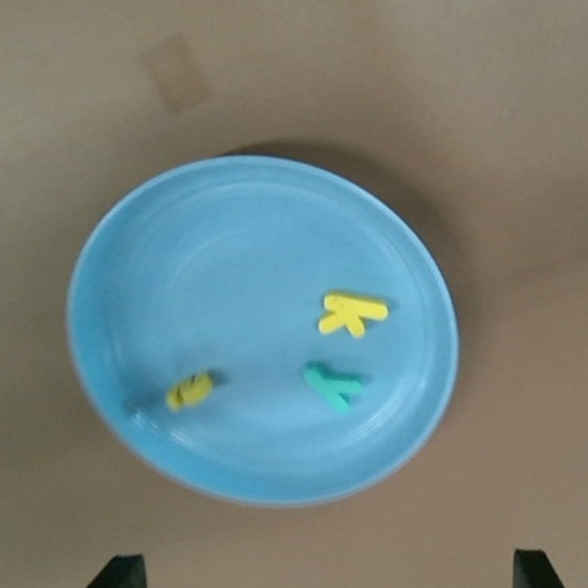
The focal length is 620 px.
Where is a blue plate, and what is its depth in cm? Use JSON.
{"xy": [205, 275], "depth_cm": 31.6}
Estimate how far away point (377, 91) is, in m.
0.282
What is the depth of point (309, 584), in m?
0.418
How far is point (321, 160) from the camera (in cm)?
29.6
